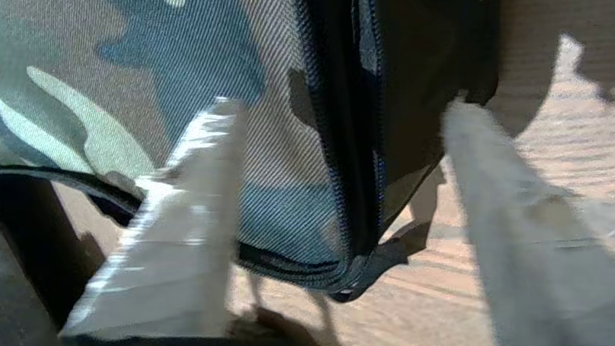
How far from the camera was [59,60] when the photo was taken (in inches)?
8.71

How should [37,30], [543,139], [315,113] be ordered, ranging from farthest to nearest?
[543,139] → [37,30] → [315,113]

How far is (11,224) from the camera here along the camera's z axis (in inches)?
30.43

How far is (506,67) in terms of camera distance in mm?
278

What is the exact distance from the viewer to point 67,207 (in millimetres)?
795

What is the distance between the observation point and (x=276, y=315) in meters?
0.570

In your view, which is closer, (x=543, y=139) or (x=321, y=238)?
(x=321, y=238)

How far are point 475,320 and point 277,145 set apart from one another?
298 mm

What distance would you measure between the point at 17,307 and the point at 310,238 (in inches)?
29.81

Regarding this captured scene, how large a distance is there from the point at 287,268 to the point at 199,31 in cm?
10.5

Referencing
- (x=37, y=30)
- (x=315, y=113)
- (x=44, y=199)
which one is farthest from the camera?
(x=44, y=199)

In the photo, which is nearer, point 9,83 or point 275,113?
point 275,113

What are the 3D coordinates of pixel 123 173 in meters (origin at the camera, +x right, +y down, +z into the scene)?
(-0.099, 0.000, 0.252)

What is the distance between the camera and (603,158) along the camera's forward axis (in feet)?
0.903

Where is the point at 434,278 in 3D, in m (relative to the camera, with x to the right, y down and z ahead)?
(0.105, 0.087, 0.395)

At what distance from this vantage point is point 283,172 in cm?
17.8

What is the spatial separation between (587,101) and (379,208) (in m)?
0.167

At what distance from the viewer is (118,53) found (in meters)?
0.197

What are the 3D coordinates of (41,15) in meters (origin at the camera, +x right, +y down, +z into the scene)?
(-0.122, -0.072, 0.210)

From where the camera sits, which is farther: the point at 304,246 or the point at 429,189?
the point at 429,189

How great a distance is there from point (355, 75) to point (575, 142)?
19.5 cm

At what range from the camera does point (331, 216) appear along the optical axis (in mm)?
178

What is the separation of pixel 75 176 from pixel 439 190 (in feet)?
0.805
